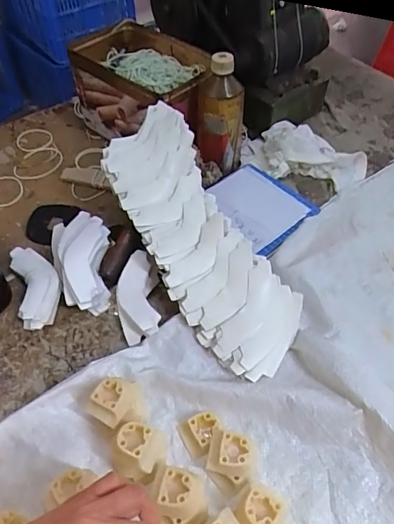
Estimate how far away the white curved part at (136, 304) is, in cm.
52.8
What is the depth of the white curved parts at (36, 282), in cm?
54.5
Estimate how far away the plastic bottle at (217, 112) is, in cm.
64.1
